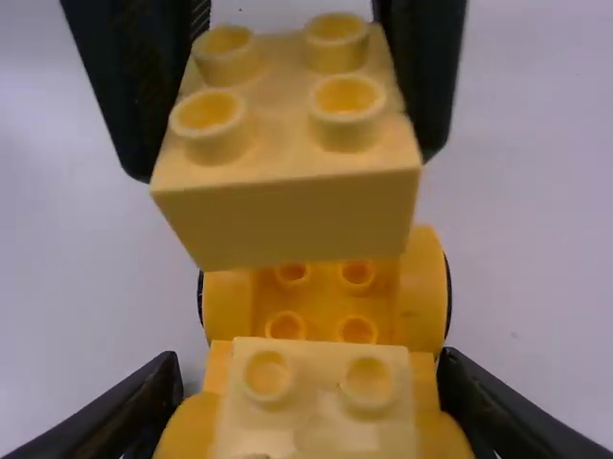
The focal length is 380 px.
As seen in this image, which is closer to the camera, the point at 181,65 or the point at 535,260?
the point at 181,65

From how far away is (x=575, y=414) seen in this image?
92 mm

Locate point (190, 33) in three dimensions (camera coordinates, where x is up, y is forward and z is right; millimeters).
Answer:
(35, 65, -21)

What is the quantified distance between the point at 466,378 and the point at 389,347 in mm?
25

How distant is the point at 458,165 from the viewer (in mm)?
146

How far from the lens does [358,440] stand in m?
0.06

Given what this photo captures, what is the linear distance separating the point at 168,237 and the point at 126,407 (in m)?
0.07

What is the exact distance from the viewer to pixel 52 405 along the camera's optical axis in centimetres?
9.7

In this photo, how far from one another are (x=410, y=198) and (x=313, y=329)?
1.52 inches

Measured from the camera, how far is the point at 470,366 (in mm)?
80

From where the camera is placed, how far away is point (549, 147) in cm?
15.2

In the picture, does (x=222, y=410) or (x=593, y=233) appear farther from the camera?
(x=593, y=233)

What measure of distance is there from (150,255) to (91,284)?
0.02 m

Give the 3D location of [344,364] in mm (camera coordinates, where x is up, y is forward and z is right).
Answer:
(-21, 61, 6)

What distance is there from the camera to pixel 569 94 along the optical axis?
0.570 ft

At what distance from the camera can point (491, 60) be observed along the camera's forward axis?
193 millimetres

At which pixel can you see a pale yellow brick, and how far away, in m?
[316, 386], 0.060 m

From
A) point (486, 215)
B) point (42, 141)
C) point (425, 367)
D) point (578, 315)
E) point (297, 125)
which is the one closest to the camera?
point (297, 125)
